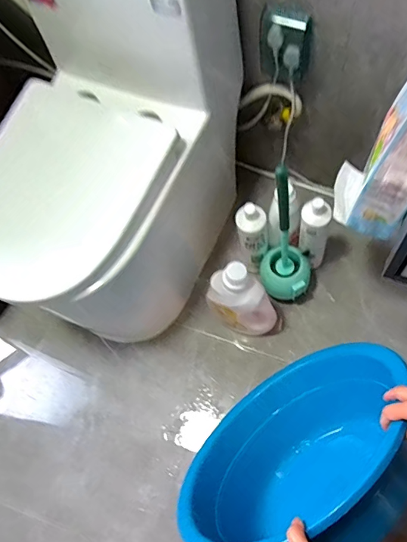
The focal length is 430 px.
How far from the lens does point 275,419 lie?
2.833 ft

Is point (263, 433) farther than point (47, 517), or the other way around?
point (47, 517)

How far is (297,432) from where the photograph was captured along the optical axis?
0.86 m

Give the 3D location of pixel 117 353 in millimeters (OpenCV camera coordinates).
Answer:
(-240, 245, 1256)

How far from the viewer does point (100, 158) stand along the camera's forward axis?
1.03 meters

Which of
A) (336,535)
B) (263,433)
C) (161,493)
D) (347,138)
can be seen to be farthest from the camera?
(347,138)

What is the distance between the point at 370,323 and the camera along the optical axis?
1161mm

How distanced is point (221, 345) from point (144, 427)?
1.005ft

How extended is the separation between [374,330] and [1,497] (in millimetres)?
1092

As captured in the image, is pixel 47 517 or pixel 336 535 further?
pixel 47 517

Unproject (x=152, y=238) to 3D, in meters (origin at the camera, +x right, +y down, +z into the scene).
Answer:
(-0.119, -0.068, 1.134)

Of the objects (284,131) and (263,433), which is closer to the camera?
(263,433)

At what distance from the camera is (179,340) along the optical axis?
1236mm

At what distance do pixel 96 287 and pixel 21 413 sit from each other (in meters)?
0.49

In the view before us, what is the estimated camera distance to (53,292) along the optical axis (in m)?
0.91

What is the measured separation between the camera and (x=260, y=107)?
117.8 cm

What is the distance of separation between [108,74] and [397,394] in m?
0.93

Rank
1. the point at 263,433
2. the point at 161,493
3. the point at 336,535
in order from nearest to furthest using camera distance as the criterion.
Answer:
the point at 336,535 → the point at 263,433 → the point at 161,493

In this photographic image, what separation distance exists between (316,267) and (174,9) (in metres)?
0.67

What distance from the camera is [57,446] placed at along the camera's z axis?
1163 millimetres

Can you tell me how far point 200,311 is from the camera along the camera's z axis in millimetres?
1263

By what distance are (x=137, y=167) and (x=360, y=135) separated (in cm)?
56.6

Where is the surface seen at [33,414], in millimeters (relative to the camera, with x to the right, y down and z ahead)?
(-460, 400, 1201)
